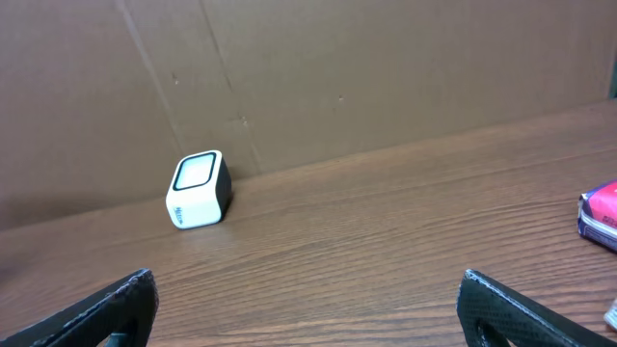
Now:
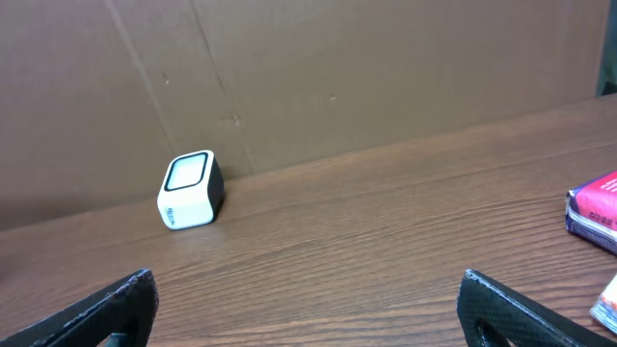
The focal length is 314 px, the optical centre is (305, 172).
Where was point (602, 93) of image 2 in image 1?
[614, 95]
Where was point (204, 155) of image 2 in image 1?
[213, 155]
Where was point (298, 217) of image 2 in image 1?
[305, 218]
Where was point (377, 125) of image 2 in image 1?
[385, 127]
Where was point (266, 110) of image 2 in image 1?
[274, 111]
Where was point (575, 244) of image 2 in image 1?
[587, 248]
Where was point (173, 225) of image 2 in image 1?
[181, 224]
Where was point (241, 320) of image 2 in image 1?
[249, 320]
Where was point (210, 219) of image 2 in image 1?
[218, 219]
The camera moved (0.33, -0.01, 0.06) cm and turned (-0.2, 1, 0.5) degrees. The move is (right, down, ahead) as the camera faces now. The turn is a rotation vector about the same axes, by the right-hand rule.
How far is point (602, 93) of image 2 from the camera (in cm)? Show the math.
Match in image 1: (614, 95)
Lens distortion: small
With the camera's turn undone = (614, 95) rotated by (0.2, -1, -0.5) degrees = (603, 93)
Shift in x = 603 − 602 = 1 px, too small to triangulate
Depth ≈ 56.7 cm
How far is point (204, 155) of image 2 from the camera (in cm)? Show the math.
Match in image 1: (213, 155)
Lens distortion: small
With the camera's turn undone = (213, 155) rotated by (0.2, -1, -0.5) degrees = (207, 155)
Shift in x = 207 − 204 = 3 px, too small to triangulate
Depth ≈ 56.1 cm
